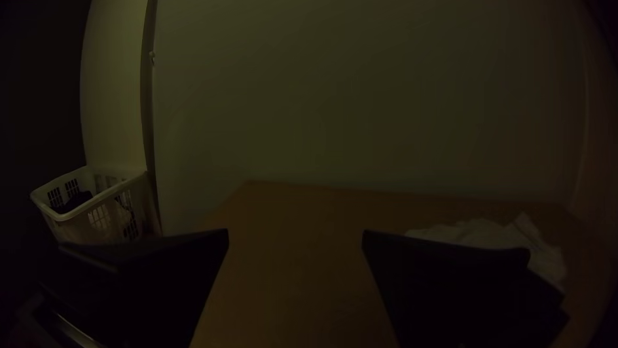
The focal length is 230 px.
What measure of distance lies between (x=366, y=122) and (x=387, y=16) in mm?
289

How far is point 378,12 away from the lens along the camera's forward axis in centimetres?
43.7

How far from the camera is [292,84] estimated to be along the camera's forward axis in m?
0.520

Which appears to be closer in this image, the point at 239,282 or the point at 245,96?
the point at 239,282

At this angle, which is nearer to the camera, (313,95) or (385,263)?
(385,263)

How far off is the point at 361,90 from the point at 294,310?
479mm

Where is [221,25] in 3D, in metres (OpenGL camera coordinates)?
(-0.224, 0.396, -0.471)

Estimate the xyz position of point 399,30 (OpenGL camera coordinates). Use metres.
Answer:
(0.229, 0.356, -0.448)

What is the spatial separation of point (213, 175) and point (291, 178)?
23.2cm

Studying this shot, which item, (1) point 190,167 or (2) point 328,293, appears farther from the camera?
(1) point 190,167

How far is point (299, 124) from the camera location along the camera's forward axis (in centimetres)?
55.2

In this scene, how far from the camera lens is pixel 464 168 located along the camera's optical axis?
21.37 inches

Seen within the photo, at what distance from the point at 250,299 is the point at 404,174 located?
0.490 metres

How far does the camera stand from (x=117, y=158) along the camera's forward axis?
67.3cm

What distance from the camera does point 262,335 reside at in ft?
0.587

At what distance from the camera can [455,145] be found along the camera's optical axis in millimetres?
528

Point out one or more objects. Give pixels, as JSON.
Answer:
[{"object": "t-shirt", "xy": [493, 234]}]

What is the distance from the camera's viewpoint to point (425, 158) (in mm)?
549
